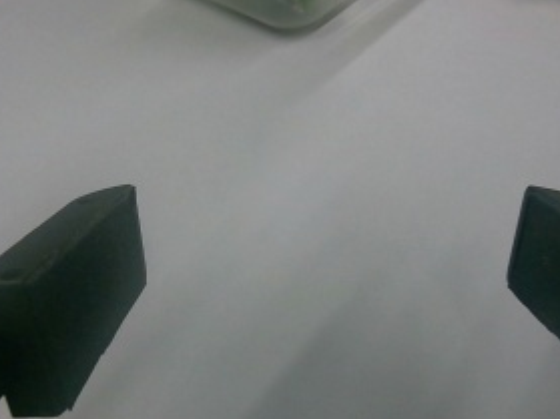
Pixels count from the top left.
Need the farther of the spot at [454, 205] and the spot at [530, 211] from the camera.
Answer: the spot at [454, 205]
So how far is the spot at [364, 297] from the spot at [454, 205]?
Answer: 4.8 cm
Looking at this photo, what's the depth of the spot at [364, 297]?
Answer: 13.9 cm
Camera distance of the spot at [294, 121]?
Answer: 19.6 cm
how far away is the spot at [239, 157] from the camera in this shot
Answer: 18.8 cm
In this picture, how far from the camera is the spot at [508, 117]?
Answer: 17.3 cm
Estimate the true distance between the spot at [508, 117] and the spot at [294, 121].
Answer: 8.9 cm
